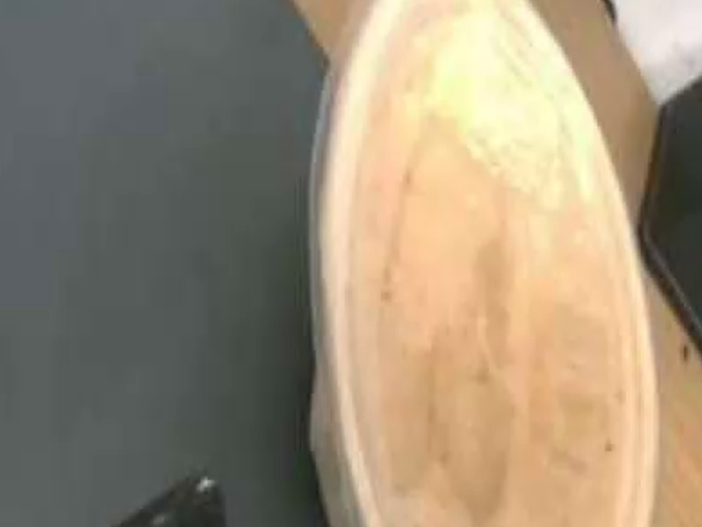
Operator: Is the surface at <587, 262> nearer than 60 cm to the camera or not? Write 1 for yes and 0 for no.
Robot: 1
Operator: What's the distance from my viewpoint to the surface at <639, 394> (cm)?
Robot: 32.3
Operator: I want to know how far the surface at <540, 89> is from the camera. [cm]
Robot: 34.5
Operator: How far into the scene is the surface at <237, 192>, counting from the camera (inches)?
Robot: 12.5
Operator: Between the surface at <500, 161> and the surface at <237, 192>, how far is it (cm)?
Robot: 9.9
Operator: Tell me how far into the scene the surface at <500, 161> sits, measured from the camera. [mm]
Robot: 340
